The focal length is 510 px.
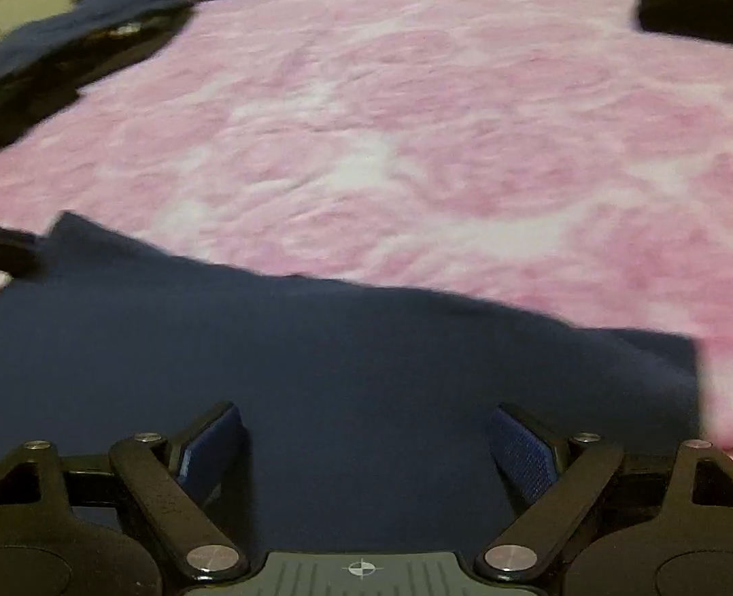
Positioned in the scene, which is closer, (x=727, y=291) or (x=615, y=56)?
(x=727, y=291)

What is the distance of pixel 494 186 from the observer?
0.317 metres

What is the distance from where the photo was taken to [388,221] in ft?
1.035

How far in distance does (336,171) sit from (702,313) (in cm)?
26.3

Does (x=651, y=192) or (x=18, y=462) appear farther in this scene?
(x=651, y=192)

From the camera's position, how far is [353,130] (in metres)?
0.396

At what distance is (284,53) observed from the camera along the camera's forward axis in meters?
0.543

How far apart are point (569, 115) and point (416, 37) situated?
0.757 feet

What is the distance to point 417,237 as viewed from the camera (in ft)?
0.985

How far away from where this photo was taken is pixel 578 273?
0.822ft

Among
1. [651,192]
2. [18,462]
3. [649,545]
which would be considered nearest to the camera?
[649,545]

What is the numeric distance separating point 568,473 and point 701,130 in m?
0.355

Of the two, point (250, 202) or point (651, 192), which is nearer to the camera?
point (651, 192)

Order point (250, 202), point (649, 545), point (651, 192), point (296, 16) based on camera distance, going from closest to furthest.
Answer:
point (649, 545), point (651, 192), point (250, 202), point (296, 16)

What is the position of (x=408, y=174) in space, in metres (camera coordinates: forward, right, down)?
(0.344, 0.029, -0.085)

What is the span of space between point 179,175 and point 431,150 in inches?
8.50

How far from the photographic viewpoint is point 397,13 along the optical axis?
1.842ft

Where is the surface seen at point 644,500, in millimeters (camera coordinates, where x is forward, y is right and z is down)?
(80, 52, 38)

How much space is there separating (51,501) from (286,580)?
0.135 ft

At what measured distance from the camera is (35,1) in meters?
1.398

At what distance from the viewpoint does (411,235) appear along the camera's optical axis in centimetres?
30.2

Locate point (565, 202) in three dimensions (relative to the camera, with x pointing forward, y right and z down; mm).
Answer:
(292, 122, -58)

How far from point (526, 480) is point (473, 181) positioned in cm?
25.1
